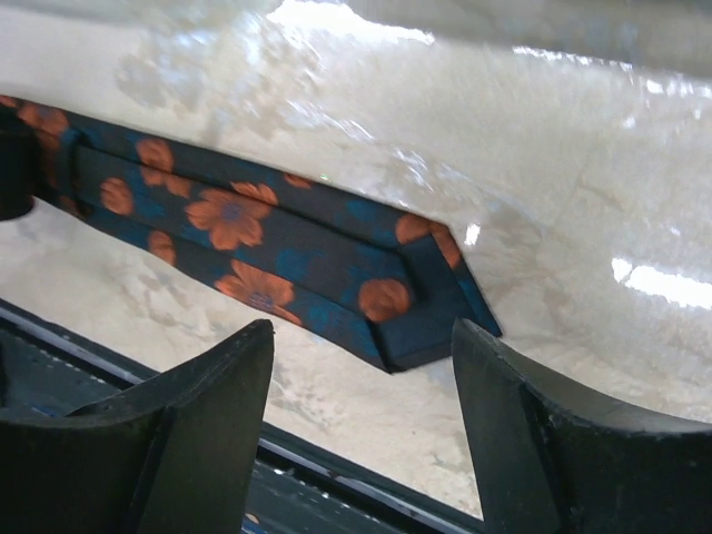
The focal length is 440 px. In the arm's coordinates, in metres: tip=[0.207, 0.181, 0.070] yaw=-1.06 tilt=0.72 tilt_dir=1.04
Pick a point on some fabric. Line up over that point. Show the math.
Fabric: pixel (372, 275)
Where the gripper would land: (407, 287)
Error right in the image ≈ -0.016 m
Error up in the image ≈ 0.004 m
Image right, in the arm's axes = (cos(yaw), sin(yaw)) = (cos(-1.06), sin(-1.06)) = (0.489, -0.872)
Image up, in the arm's axes = (-sin(yaw), cos(yaw)) = (0.872, 0.489)
Move = error right * image right + error up * image up = -0.016 * (0.489, -0.872) + 0.004 * (0.872, 0.489) = (-0.004, 0.016) m
Target = tip + move = (0.207, 0.181) + (-0.004, 0.016) = (0.203, 0.197) m
Length of the move = sqrt((-0.004)^2 + 0.016^2) = 0.016 m
Already lined up (within 0.02 m)? 0.016 < 0.02, so yes
